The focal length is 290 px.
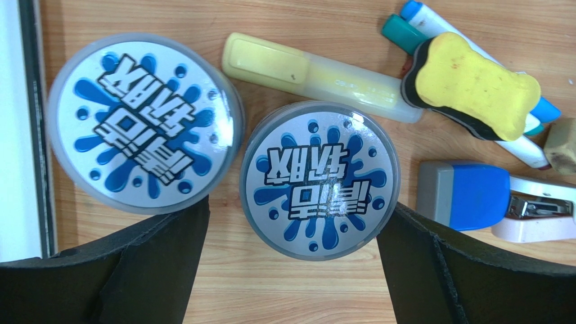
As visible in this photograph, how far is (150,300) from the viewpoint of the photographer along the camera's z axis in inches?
3.45

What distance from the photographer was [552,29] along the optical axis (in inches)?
7.27

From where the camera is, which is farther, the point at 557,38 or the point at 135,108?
the point at 557,38

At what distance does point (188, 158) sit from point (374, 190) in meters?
0.069

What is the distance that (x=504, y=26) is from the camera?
18.1 cm

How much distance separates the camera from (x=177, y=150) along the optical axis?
0.327ft

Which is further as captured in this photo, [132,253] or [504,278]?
[132,253]

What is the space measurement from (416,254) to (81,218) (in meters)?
0.185

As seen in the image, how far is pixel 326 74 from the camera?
0.159 m

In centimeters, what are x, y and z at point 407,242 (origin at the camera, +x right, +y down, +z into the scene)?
(4.2, 2.8, 10.6)

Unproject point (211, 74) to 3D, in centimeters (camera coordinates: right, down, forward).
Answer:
(-2.7, -3.0, 9.6)

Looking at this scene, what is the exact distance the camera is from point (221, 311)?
195 millimetres

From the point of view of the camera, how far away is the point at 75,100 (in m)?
0.093

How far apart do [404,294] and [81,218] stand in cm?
18.1

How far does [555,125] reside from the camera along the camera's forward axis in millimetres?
190

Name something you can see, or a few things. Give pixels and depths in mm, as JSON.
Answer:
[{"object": "yellow highlighter", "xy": [318, 77], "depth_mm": 159}, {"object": "tan eraser", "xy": [560, 145], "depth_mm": 175}, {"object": "yellow bone-shaped sponge", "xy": [473, 84], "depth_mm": 153}]

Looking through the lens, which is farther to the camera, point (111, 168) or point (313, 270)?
point (313, 270)

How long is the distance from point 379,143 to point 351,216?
0.029 metres
